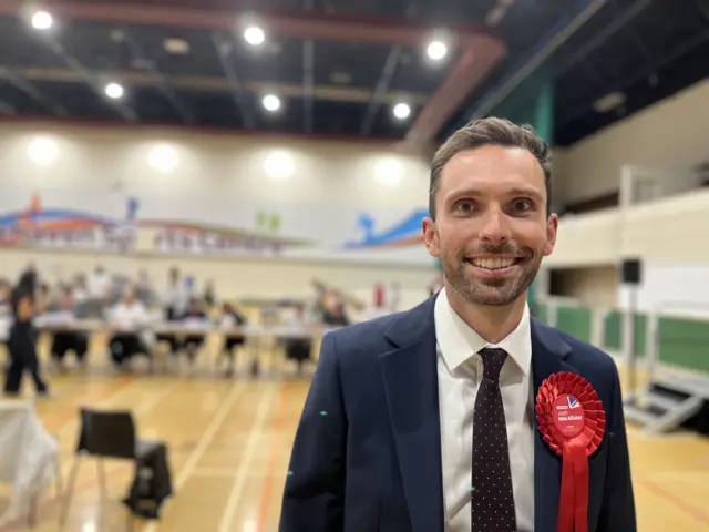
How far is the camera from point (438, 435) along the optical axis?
1.16 m

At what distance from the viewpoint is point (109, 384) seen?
8805 millimetres

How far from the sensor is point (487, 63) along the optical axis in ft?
25.6

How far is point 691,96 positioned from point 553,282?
7.32m

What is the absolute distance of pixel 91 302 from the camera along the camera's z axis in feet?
34.1

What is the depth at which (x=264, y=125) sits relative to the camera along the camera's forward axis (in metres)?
15.3

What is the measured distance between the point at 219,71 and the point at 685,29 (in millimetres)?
8083

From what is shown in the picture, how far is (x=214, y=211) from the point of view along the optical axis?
15.0 m

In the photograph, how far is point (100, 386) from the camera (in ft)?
28.2

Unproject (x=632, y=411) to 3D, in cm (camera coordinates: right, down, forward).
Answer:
(343, 180, 743)

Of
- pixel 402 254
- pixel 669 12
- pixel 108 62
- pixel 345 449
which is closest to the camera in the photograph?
pixel 345 449

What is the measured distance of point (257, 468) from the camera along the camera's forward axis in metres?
5.22

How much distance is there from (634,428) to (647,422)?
0.77 ft

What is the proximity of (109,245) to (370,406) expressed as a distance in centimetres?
1475

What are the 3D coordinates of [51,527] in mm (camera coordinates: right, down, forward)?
(-1955, 1683, 3875)

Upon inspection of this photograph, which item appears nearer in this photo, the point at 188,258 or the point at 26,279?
the point at 26,279

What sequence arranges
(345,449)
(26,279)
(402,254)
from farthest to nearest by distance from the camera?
(402,254)
(26,279)
(345,449)

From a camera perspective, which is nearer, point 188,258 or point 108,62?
point 108,62

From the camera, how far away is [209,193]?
1510cm

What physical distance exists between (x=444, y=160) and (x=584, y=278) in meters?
16.2

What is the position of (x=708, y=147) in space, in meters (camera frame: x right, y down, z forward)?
(6.62, -2.21, 11.23)

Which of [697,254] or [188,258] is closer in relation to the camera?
[697,254]

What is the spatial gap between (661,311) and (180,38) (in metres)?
9.68
